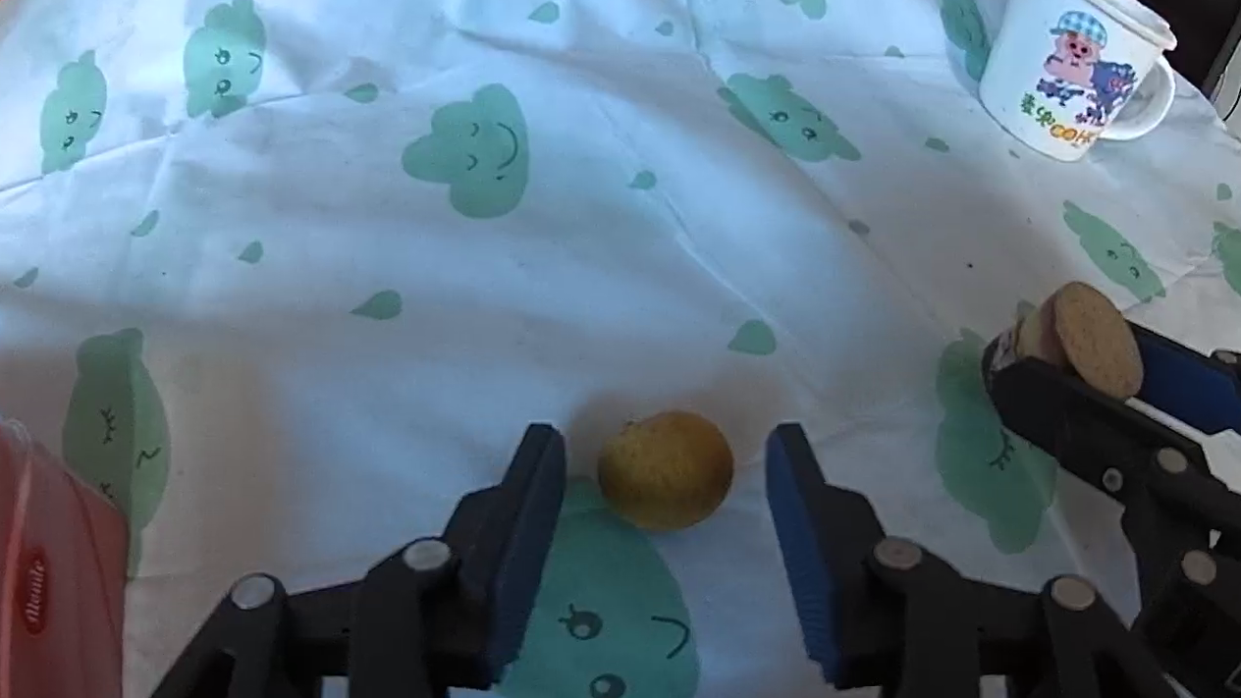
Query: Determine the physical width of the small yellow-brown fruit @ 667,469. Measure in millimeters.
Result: 27mm
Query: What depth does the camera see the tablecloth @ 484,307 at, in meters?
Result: 0.151m
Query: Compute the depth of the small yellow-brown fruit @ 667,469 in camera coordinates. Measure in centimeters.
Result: 11.0cm
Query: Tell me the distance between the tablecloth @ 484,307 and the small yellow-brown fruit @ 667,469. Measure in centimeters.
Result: 6.9cm
